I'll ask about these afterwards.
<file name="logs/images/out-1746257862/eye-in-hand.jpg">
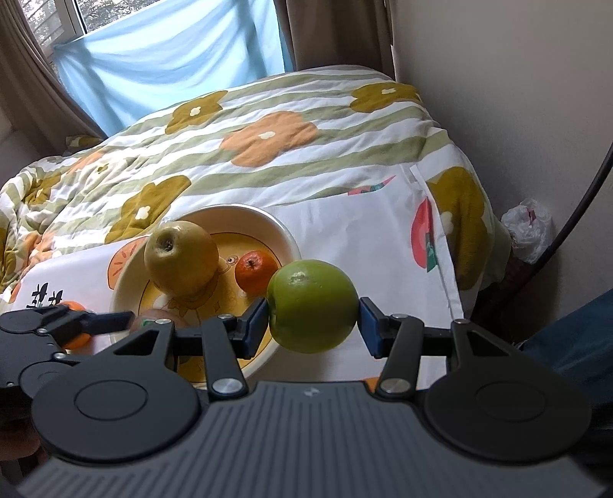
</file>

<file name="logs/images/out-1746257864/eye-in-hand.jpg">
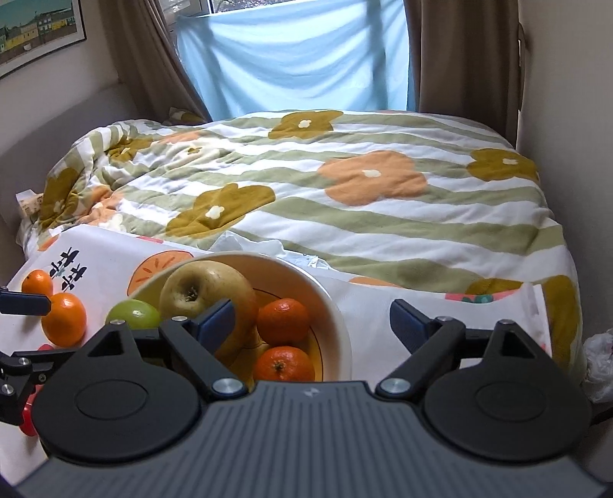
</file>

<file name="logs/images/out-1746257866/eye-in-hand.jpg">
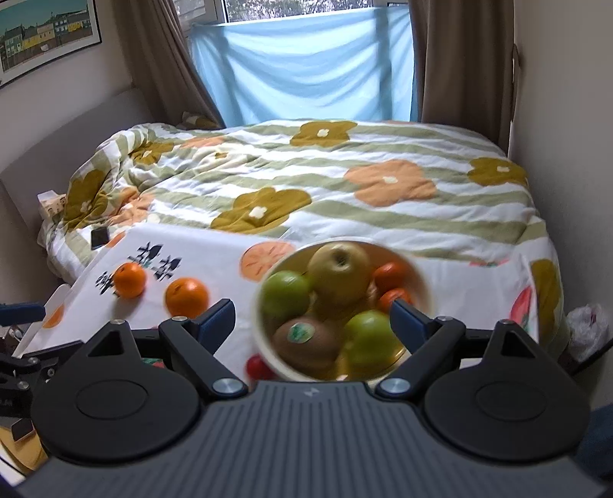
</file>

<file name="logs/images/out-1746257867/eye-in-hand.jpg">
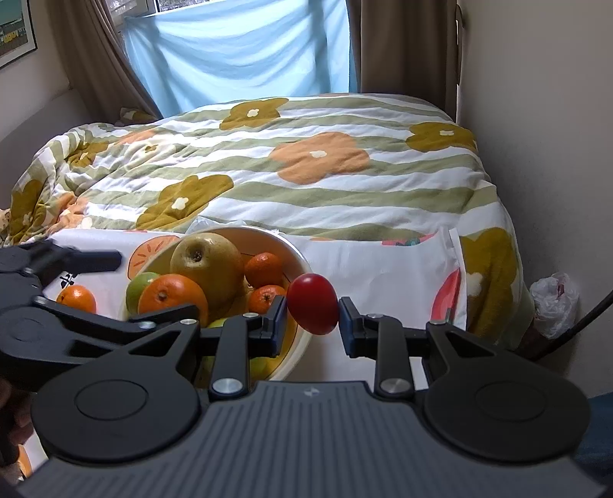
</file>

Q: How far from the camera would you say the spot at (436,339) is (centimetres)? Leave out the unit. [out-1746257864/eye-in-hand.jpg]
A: 7.7
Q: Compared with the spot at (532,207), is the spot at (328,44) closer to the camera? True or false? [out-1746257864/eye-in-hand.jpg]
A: False
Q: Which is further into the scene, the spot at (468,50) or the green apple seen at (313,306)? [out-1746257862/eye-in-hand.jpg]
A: spot at (468,50)
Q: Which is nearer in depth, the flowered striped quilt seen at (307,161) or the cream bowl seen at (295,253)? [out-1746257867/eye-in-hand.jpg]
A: cream bowl
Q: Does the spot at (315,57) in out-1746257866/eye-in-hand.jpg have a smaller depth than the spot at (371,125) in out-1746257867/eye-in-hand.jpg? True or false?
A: False
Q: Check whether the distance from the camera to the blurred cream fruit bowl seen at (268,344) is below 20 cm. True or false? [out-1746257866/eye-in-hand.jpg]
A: False
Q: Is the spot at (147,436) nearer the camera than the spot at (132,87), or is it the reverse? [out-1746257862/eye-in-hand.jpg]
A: spot at (147,436)
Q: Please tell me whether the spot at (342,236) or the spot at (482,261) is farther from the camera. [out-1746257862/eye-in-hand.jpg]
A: spot at (482,261)
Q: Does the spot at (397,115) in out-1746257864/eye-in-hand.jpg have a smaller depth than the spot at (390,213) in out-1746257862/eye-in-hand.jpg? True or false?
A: False
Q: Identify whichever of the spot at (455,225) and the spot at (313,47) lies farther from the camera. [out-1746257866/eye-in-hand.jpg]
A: spot at (313,47)
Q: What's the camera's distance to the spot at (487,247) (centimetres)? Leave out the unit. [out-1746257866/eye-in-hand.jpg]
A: 58.7
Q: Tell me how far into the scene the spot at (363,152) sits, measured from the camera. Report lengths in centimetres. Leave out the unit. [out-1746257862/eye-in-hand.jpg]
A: 65.7
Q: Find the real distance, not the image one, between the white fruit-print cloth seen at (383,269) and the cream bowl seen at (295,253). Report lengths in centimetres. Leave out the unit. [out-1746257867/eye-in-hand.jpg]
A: 9.2
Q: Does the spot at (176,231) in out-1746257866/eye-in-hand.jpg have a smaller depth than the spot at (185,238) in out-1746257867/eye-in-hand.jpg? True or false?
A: False
